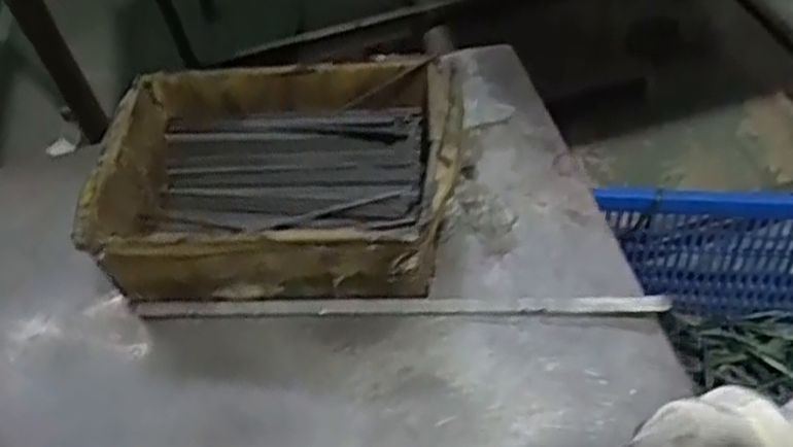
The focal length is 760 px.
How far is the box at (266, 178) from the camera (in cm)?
55.6
